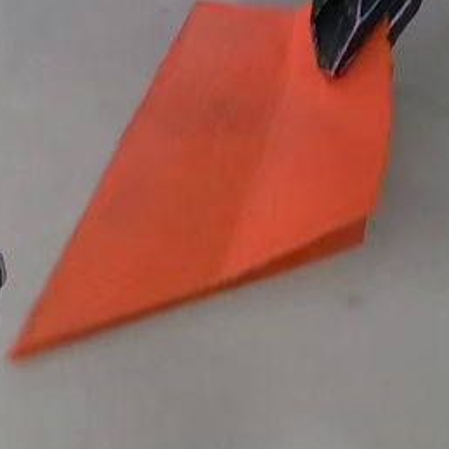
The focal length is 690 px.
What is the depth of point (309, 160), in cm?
20.2
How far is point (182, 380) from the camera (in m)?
0.17
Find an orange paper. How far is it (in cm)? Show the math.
Pixel: (241, 177)
Edges: (117, 149), (322, 255)
Size in pixels = √((322 − 117)² + (255 − 149)²) = 231 px
True size ≈ 6.6 cm
Depth = focal length × true size ÷ size in pixels = 690 × 6.6 ÷ 231 = 19.7 cm
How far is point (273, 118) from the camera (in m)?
0.22
